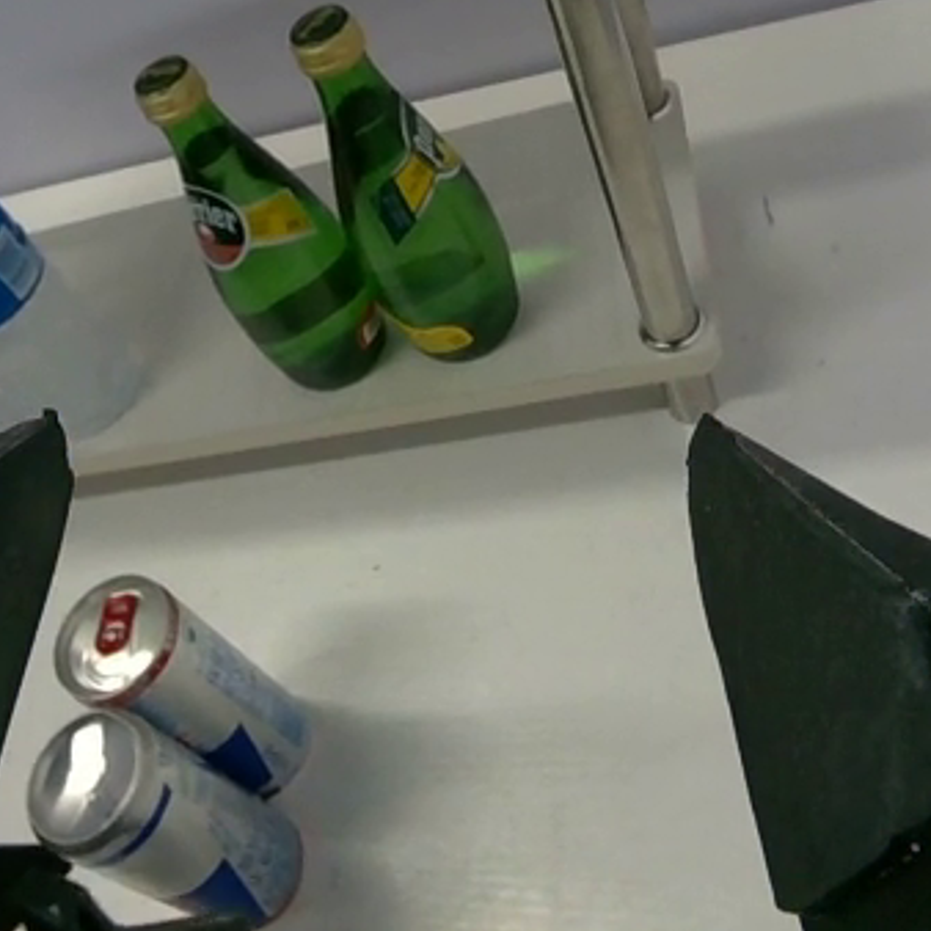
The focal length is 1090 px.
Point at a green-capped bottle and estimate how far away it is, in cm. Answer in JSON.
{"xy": [282, 260], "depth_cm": 48.5}
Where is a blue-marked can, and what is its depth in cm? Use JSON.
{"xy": [133, 651], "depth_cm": 41.3}
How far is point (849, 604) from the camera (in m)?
0.092
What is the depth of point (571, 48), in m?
0.380
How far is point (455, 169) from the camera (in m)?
0.473
